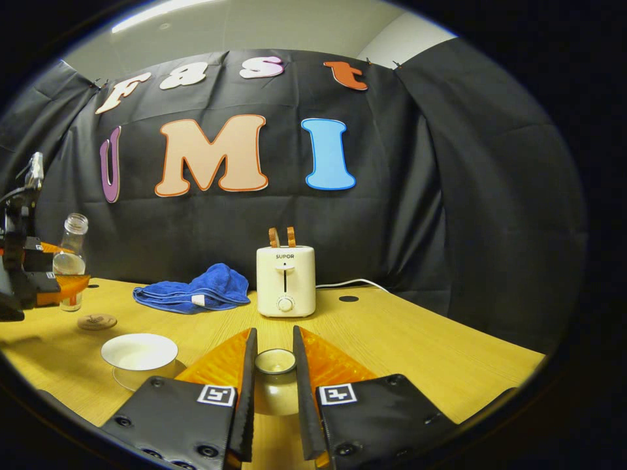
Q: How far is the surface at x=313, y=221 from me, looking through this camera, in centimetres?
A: 68.6 cm
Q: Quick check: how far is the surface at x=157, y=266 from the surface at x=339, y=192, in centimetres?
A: 72.2 cm
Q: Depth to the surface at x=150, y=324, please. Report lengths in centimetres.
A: 29.9 cm
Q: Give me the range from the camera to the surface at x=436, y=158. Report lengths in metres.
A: 0.671 m
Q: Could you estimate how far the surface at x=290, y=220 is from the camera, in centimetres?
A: 68.2 cm
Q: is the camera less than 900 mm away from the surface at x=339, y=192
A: Yes
